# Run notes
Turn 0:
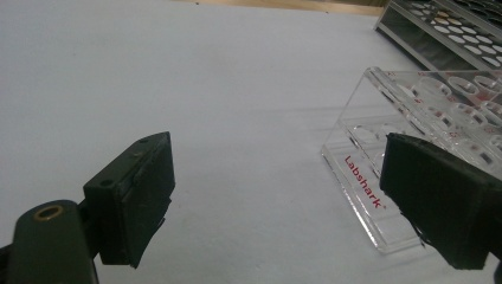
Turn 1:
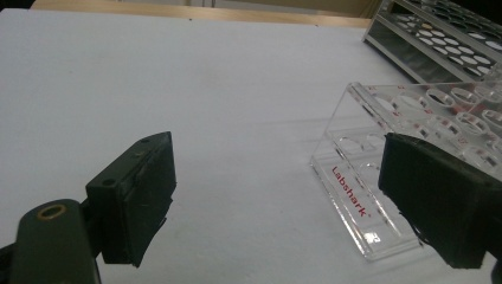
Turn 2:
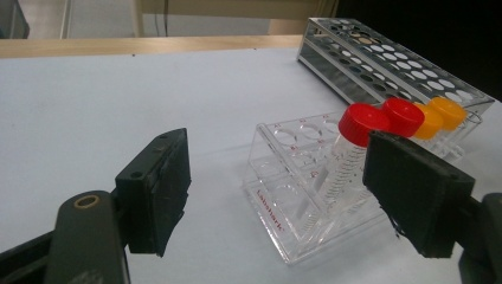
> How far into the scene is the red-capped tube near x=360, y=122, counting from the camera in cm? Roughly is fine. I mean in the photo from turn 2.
11 centimetres
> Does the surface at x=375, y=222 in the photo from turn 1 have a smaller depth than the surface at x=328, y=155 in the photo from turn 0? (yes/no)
yes
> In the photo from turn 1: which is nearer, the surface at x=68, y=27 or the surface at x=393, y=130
the surface at x=393, y=130
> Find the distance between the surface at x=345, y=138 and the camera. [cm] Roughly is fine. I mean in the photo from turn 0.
17 centimetres
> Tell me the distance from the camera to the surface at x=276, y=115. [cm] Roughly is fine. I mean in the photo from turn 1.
23 centimetres
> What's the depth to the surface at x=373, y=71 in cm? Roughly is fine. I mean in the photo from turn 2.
33 centimetres
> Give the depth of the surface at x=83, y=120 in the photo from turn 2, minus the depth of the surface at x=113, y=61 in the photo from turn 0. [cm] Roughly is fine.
4 centimetres
